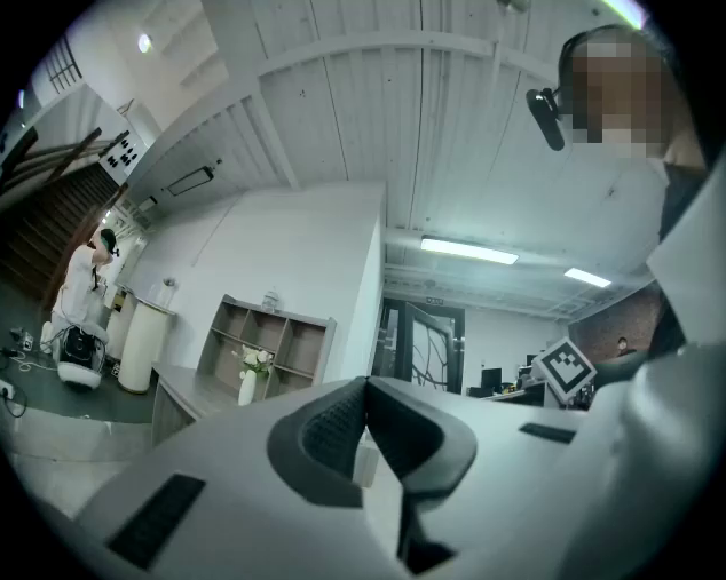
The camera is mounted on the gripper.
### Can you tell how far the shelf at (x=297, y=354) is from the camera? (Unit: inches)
approx. 38.5 inches

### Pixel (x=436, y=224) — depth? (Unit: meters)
approx. 2.039 meters

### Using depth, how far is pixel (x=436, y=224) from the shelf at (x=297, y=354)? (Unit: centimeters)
approx. 211.1 centimeters

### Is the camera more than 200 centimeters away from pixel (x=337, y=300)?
no

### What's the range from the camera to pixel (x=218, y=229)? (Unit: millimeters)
approx. 1702 millimeters

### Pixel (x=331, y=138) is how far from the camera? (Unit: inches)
approx. 52.8 inches

